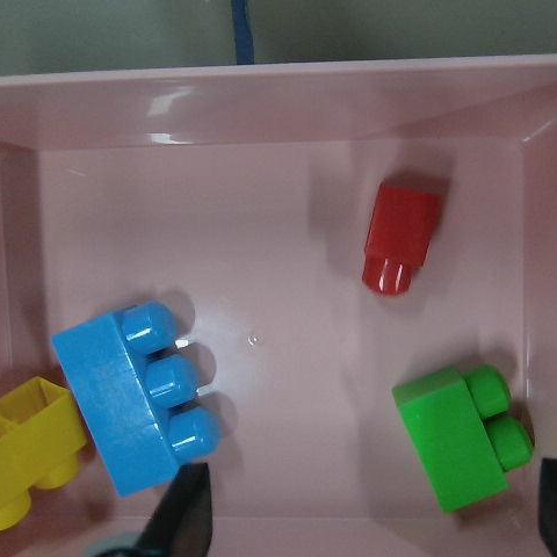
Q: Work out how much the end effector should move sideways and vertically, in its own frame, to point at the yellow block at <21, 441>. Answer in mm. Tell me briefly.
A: Shift 170 mm to the left and 34 mm down.
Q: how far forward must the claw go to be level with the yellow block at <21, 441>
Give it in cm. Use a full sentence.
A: Counting only the direction the gripper points, the yellow block at <21, 441> is ahead of the jaw tips by 11.0 cm.
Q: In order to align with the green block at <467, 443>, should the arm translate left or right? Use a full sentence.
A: The lateral correction needed for the green block at <467, 443> is to the right.
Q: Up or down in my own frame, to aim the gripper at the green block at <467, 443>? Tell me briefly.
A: It's down in the gripper's frame.
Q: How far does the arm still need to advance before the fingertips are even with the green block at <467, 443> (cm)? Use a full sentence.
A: The gripper's remaining advance to be level with the green block at <467, 443> is 11.7 cm.
